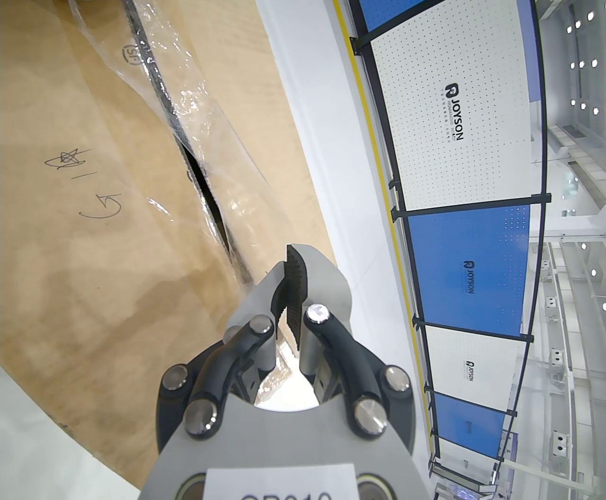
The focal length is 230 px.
- The surface at [287, 16] from the surface at [346, 24], distance? A rough figure will do. Reply in plain English.
- Straight line: 0.7 m.
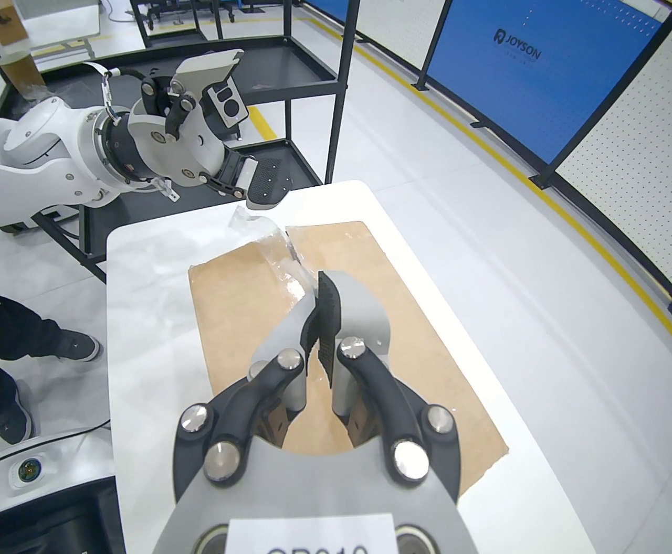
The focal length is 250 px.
- The surface at [284, 526] from the cardboard box near [420, 361], distance? A rough figure will do. Reply in plain English.
- Straight line: 0.2 m.
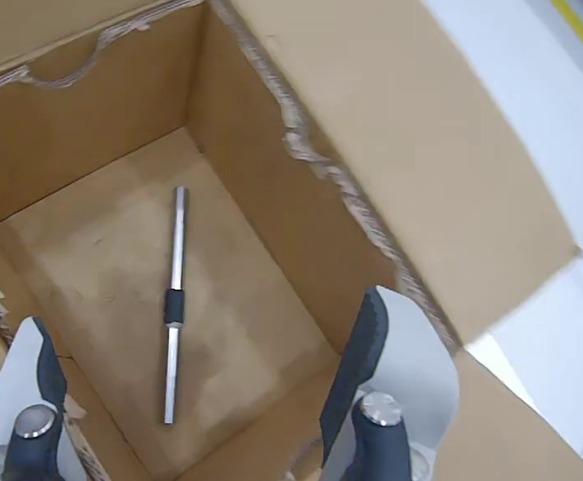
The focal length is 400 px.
- The surface at [528, 60] from the thin metal rod near [173, 306], distance? A rough figure will do. Reply in plain English.
- Straight line: 1.8 m.
